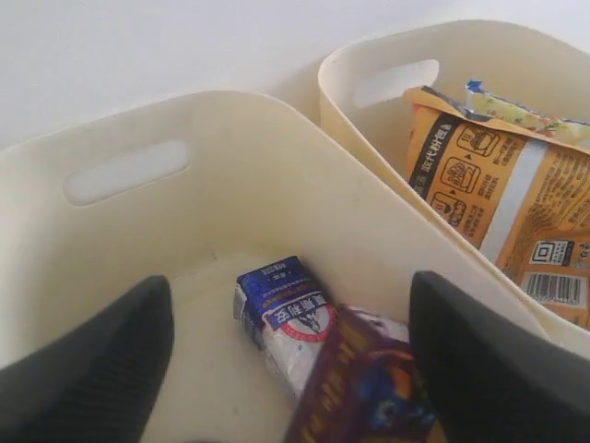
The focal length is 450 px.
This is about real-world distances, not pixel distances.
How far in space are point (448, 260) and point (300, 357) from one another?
106 mm

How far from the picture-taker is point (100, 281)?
30.4cm

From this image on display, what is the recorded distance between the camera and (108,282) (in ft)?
1.01

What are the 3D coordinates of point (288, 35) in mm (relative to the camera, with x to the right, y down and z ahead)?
(-3, -101, 279)

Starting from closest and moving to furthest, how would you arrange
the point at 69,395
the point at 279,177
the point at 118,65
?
the point at 69,395
the point at 118,65
the point at 279,177

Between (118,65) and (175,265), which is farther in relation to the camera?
(175,265)

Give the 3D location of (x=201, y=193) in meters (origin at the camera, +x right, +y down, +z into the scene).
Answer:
(-0.063, -0.005, 0.310)

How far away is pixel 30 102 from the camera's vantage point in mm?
227

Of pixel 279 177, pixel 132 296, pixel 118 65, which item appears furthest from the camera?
pixel 279 177

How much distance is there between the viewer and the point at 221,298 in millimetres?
322

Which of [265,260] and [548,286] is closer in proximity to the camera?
[548,286]

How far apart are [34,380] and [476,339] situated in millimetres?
73

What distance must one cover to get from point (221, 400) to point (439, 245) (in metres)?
0.16

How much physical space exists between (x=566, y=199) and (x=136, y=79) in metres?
0.23

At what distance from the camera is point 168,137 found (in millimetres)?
265

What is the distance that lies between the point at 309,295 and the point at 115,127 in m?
0.15

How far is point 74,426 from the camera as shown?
0.07 metres

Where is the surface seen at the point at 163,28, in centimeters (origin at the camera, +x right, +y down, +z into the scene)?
(-6.7, -8.9, 23.5)

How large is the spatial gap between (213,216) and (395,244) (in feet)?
0.51

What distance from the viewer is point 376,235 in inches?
8.98

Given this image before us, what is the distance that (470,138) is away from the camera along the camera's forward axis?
0.23m

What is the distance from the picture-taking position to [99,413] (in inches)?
2.91

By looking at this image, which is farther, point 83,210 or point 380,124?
point 380,124
